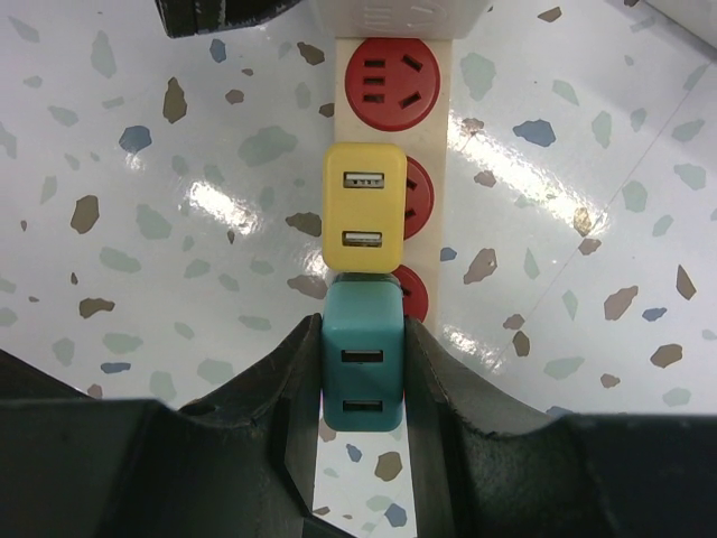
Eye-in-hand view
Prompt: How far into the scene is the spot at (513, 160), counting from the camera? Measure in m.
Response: The spot at (513, 160) sits about 0.204 m away.

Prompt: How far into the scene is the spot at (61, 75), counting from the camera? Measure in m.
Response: The spot at (61, 75) sits about 0.200 m away.

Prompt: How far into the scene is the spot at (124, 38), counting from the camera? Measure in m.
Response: The spot at (124, 38) sits about 0.196 m away.

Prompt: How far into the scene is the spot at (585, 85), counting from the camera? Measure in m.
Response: The spot at (585, 85) sits about 0.196 m away.

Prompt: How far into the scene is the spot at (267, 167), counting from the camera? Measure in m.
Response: The spot at (267, 167) sits about 0.207 m away.

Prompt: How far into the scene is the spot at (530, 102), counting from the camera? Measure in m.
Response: The spot at (530, 102) sits about 0.198 m away.

